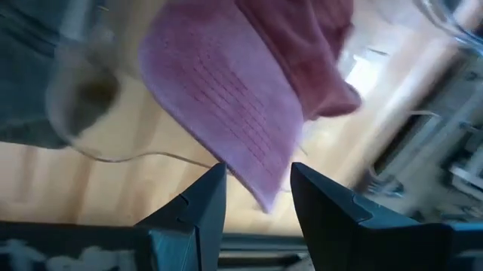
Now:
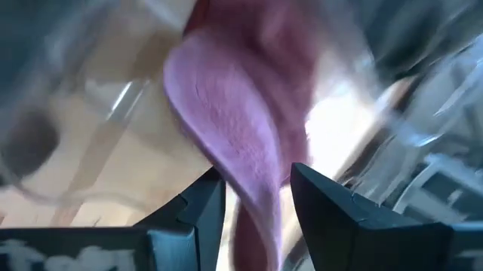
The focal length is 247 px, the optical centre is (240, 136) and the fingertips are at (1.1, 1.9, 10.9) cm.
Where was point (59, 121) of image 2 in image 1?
[115, 80]
